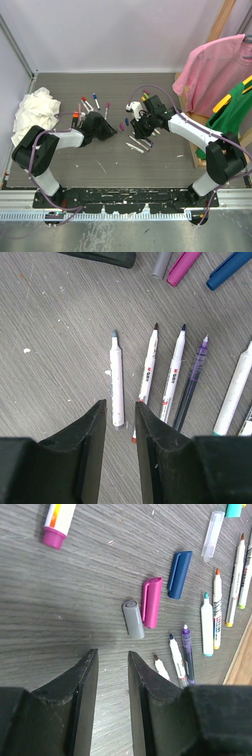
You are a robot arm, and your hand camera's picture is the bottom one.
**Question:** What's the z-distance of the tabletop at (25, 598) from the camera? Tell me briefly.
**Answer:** Roughly 0.104m from the viewpoint.

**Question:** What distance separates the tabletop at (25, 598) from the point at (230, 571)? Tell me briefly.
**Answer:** About 0.261m apart.

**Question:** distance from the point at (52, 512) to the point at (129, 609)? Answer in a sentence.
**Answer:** I'd say 0.081m.

